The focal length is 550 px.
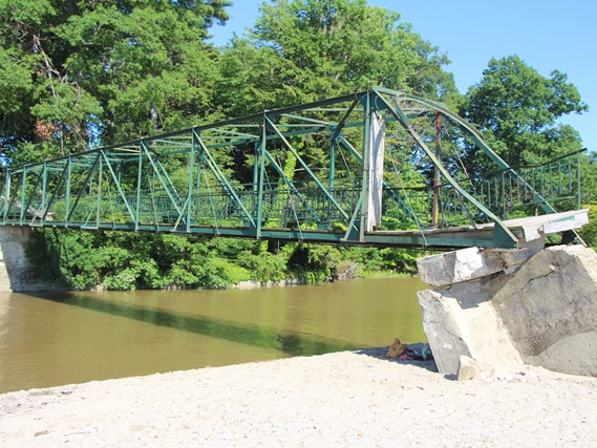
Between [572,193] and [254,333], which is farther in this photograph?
[254,333]

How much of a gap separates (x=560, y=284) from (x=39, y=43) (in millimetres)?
27614

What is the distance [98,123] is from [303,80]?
1193 cm

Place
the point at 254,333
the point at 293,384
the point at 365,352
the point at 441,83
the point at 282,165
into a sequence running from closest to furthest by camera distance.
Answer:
1. the point at 293,384
2. the point at 365,352
3. the point at 254,333
4. the point at 282,165
5. the point at 441,83

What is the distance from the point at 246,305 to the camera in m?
22.2

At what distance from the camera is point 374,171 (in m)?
11.0

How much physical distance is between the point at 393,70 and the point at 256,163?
24.6 m

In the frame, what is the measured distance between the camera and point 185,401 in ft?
26.3

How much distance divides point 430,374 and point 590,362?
2348 millimetres

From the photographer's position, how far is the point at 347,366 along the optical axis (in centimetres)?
972

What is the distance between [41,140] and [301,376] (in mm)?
25584

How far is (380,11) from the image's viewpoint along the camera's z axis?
122 feet

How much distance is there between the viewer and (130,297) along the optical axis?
2390cm

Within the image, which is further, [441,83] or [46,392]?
[441,83]

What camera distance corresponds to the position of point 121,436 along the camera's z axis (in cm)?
647

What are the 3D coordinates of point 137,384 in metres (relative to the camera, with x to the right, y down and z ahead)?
(-2.73, 2.72, 9.30)

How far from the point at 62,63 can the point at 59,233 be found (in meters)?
11.4

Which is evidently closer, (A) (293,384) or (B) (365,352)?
(A) (293,384)

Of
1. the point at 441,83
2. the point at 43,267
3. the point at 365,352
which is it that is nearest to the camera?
the point at 365,352

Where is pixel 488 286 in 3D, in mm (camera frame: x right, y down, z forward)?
(3230, 1071, 9428)

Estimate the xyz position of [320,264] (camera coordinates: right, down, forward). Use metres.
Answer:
(1.33, 2.47, 33.31)

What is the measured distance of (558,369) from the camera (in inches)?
339

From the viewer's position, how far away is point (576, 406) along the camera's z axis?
280 inches
